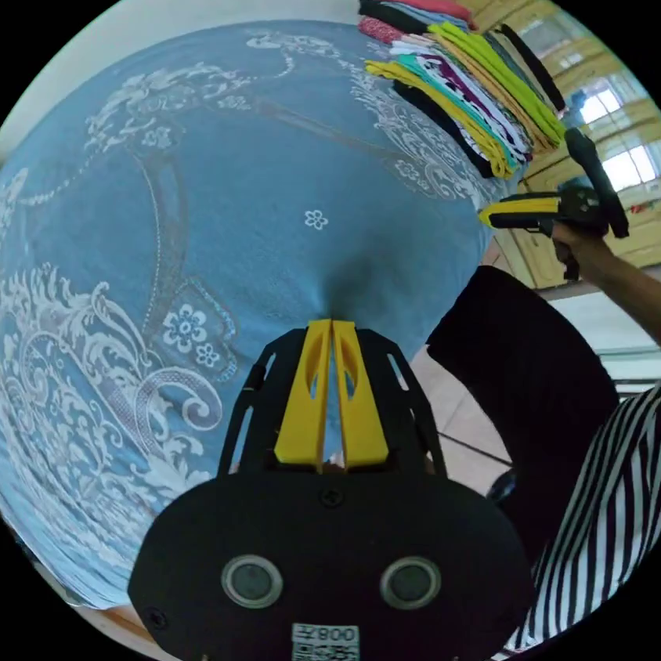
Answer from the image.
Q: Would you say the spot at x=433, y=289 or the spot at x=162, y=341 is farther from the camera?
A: It would be the spot at x=433, y=289.
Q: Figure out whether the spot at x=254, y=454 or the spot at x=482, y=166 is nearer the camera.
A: Looks like the spot at x=254, y=454.
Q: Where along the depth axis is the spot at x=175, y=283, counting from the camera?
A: I'd say 14.6 cm.
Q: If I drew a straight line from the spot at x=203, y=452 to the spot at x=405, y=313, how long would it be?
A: Looks like 21.0 cm.
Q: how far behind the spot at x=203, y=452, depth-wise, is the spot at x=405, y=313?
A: Around 6.4 cm, I think.
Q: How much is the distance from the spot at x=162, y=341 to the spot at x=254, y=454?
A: Around 13.4 cm.
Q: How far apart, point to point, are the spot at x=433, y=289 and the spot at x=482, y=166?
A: Estimated: 33.7 cm.
